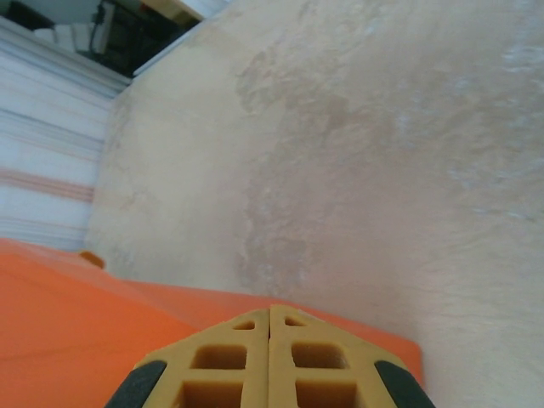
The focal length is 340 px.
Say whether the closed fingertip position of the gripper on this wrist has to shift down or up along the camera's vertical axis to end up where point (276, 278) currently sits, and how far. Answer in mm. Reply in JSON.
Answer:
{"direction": "down", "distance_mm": 33}

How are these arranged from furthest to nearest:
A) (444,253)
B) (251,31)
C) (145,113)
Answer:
(145,113) > (251,31) > (444,253)

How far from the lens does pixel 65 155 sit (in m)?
0.671

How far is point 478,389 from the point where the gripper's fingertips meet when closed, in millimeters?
154

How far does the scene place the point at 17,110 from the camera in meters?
0.618

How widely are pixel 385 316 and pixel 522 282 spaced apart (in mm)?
80

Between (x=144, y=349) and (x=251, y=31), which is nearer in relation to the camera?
(x=144, y=349)

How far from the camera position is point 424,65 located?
0.240m

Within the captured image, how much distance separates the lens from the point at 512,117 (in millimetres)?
194

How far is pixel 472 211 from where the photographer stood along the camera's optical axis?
0.649ft

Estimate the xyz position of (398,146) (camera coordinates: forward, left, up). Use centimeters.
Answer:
(24.0, -9.2, 4.0)

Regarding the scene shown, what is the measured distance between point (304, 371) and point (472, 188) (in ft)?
0.609

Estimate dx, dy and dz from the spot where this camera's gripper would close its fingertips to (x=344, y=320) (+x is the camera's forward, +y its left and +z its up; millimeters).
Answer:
(140, -52, -50)

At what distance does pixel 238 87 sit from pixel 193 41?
183mm

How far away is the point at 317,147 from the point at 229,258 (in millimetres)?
144

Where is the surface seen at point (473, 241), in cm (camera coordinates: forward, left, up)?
(19.4, -11.9, -2.3)

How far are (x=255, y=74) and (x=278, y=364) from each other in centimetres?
36.6

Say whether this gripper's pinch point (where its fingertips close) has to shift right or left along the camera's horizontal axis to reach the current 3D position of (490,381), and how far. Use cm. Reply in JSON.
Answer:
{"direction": "right", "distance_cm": 11.6}

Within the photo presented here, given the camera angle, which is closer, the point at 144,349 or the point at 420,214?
the point at 144,349

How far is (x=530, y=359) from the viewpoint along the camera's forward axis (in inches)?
6.52

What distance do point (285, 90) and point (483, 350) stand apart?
27.1 cm

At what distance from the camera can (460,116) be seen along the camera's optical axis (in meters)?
0.214

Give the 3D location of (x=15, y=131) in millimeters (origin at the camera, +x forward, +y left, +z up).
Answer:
(615, 471, 131)

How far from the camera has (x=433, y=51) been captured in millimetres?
237

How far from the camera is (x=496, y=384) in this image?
0.173 metres

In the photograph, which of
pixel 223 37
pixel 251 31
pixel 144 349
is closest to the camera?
pixel 144 349

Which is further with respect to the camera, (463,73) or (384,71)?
(384,71)
